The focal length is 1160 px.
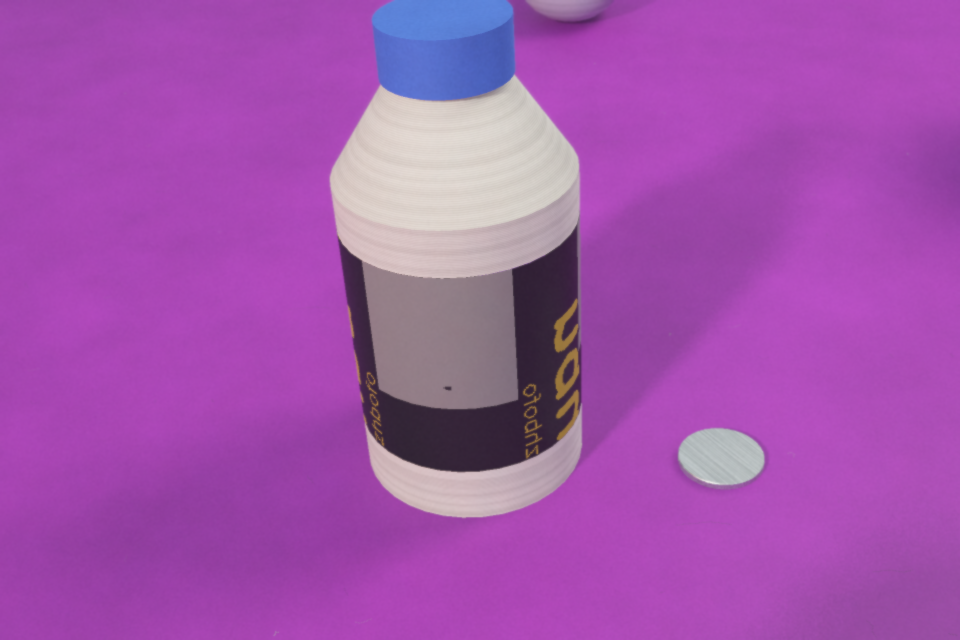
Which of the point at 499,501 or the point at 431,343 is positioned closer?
the point at 431,343

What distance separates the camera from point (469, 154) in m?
0.243

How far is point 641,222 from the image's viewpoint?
0.405m

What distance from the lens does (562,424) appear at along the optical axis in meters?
0.287

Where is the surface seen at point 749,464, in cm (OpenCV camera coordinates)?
(6.9, 3.7, 29.7)

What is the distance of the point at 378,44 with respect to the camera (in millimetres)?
243

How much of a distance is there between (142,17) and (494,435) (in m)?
0.423

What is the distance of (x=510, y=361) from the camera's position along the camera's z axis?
26.5 centimetres

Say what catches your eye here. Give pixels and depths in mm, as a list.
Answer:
- bottle (461,266): 248 mm

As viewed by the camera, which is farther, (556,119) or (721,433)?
(556,119)

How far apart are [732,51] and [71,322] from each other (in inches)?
12.37

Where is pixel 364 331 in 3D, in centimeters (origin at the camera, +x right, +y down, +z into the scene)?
(-2.7, 0.3, 27.1)

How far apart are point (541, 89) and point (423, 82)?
0.892 ft

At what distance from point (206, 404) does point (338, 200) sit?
10.3 cm

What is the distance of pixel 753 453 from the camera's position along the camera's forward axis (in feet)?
0.984

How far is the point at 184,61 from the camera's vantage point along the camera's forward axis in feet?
1.819

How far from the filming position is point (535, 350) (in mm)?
267

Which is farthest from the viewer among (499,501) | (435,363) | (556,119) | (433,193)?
(556,119)
